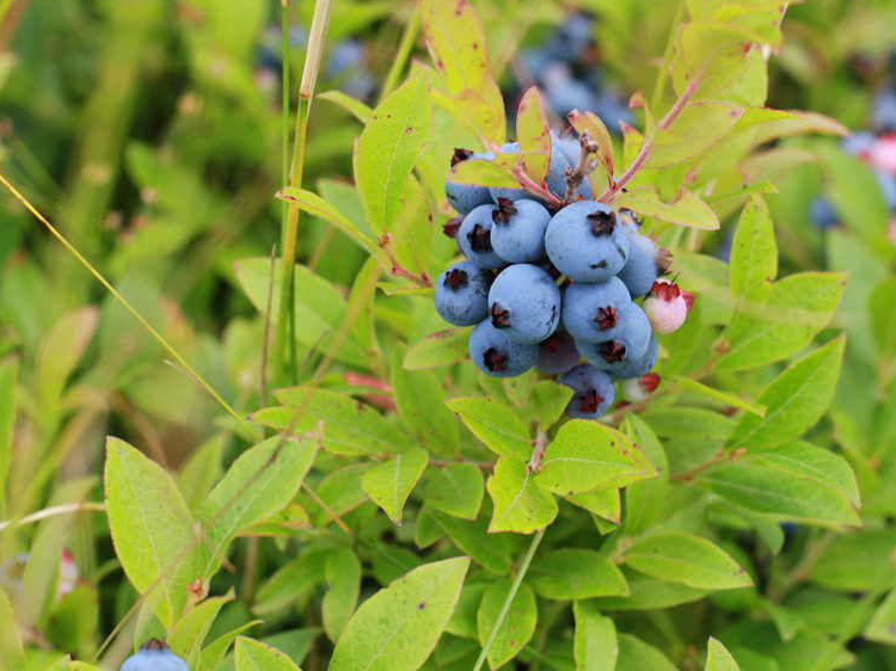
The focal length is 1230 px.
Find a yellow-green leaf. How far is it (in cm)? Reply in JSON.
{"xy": [393, 151], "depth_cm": 14.0}
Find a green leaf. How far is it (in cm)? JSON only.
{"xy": [152, 530], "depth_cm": 14.6}
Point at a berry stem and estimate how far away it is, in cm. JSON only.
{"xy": [650, 139], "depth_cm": 13.4}
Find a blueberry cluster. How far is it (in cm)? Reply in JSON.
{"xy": [556, 283], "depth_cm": 13.4}
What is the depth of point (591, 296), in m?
0.130
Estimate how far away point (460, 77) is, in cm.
13.7
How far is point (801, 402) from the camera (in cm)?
16.0
